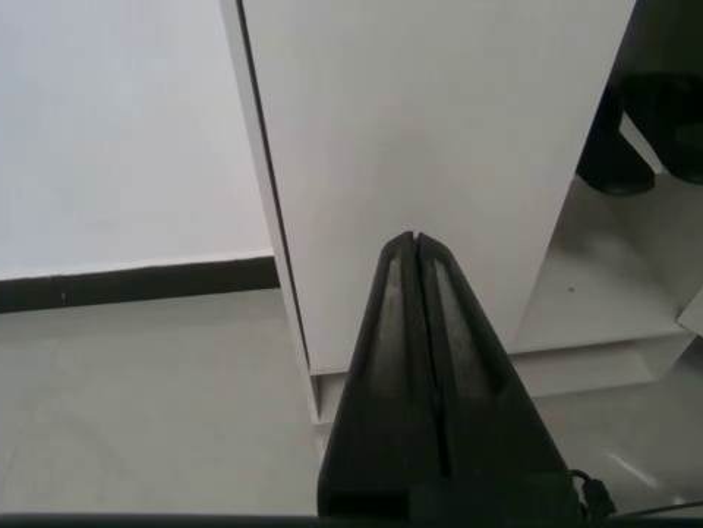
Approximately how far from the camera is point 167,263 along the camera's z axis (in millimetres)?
603

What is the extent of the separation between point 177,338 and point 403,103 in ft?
1.493

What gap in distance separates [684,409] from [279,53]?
0.592m

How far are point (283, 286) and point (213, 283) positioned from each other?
0.299 m

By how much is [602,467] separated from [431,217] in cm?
38.0

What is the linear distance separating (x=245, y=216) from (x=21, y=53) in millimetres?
250

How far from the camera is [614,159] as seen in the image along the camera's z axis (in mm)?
364

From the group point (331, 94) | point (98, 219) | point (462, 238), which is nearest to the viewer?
point (331, 94)

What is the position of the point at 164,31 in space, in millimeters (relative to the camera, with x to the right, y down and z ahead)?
(-165, -206, 433)

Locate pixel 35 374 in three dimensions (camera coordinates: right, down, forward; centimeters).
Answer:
(-37.3, 13.1, 58.2)

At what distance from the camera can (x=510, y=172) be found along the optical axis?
304 mm

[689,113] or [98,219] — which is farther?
[98,219]

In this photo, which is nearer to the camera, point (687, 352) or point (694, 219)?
point (694, 219)

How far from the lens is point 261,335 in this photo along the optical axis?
60.1 cm

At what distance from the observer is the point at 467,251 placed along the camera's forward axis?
13.86 inches

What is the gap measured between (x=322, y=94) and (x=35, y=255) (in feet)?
1.609

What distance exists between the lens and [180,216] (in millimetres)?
563

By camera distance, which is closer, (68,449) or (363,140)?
(363,140)

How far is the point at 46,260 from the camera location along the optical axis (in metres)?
0.587

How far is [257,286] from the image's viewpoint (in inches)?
24.89

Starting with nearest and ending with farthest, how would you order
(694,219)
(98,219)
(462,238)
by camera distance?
(462,238)
(694,219)
(98,219)

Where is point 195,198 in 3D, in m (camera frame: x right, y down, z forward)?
(-0.174, -0.073, 0.548)

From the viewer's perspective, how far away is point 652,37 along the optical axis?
467mm
